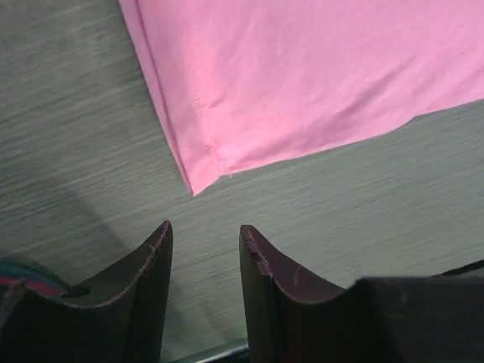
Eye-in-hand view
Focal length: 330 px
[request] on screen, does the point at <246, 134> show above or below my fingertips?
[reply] above
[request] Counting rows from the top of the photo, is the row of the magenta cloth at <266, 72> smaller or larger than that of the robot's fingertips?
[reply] smaller
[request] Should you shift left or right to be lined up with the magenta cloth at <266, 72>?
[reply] right
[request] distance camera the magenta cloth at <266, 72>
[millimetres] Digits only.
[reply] 162
